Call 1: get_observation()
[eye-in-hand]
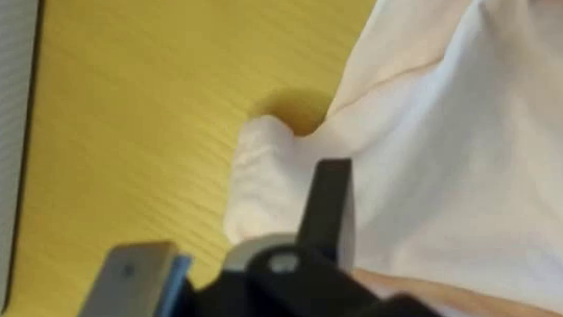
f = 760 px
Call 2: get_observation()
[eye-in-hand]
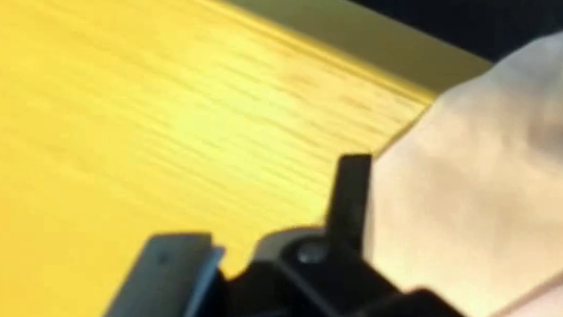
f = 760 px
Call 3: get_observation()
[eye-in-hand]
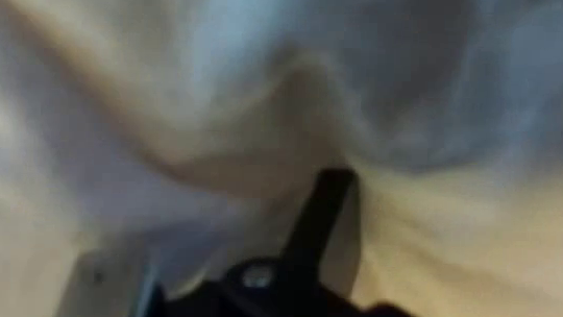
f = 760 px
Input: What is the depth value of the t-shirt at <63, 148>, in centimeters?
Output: That's 13.3 centimeters.
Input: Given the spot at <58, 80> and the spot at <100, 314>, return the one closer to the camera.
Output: The spot at <100, 314>, I think.
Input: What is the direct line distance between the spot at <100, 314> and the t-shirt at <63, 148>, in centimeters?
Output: They're about 3.7 centimeters apart.
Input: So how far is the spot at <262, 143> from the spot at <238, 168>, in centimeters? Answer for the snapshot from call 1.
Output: 1.9 centimeters or so.
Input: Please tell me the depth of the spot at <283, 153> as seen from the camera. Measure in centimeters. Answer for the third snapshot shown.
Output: Depth: 13.8 centimeters.
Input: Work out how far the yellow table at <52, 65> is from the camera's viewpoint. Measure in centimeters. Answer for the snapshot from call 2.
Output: Its depth is about 22.7 centimeters.
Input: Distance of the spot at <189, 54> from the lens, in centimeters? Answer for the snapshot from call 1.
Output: Approximately 35.6 centimeters.
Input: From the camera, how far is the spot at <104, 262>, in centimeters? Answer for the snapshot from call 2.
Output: About 26.5 centimeters from the camera.
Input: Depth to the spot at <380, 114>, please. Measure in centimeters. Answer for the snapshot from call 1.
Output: It's roughly 32.3 centimeters from the lens.
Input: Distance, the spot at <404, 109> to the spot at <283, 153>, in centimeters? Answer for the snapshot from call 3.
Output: It's about 2.4 centimeters.
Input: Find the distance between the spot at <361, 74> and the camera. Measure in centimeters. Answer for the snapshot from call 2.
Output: Close to 18.6 centimeters.
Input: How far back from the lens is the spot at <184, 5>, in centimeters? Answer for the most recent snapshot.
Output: Maybe 12.5 centimeters.
